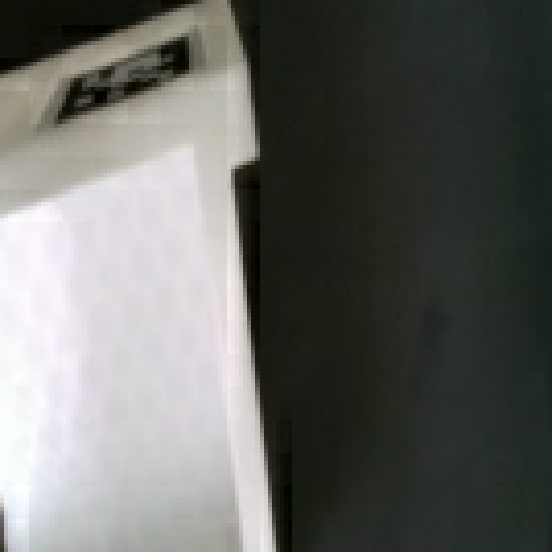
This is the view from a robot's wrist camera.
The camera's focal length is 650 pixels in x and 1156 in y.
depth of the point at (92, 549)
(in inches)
5.6 inches

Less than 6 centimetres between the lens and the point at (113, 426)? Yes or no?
No

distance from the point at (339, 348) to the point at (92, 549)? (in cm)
6.0 centimetres

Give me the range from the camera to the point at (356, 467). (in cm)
14.9 centimetres

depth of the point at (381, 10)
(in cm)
12.9 centimetres

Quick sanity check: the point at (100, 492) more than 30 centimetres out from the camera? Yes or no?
No

